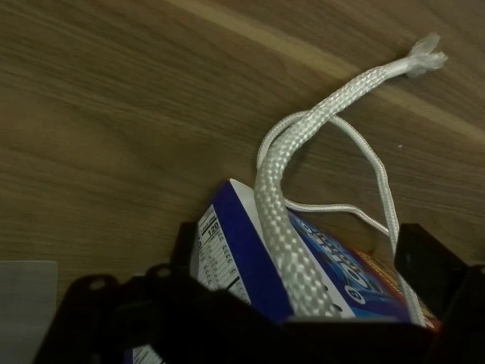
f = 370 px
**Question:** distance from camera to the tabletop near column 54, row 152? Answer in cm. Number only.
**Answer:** 23.4

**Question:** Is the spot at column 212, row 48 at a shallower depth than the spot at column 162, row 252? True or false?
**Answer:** true

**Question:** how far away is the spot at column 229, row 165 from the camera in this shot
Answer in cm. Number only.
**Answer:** 27.8

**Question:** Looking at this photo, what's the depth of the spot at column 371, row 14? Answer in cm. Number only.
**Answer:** 24.8

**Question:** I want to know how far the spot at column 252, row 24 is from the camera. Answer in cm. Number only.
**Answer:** 22.9

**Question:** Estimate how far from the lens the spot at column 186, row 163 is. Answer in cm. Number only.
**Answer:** 26.6

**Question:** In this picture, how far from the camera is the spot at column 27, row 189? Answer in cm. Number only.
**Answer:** 24.1

